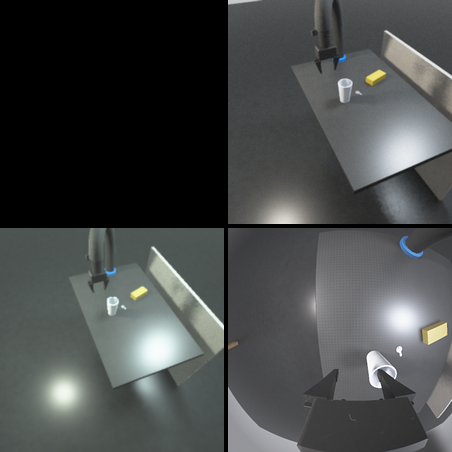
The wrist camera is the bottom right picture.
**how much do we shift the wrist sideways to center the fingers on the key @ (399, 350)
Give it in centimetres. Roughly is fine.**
Best guess: 15 centimetres to the right.

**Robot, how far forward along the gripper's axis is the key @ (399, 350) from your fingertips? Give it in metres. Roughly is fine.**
0.16 metres more.

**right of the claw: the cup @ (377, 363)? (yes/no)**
Yes

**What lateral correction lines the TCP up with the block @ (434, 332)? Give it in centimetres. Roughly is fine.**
About 28 centimetres to the right, I think.

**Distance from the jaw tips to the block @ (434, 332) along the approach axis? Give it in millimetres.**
The block @ (434, 332): 140 millimetres.

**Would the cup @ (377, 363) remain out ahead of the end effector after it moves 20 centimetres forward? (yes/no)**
No

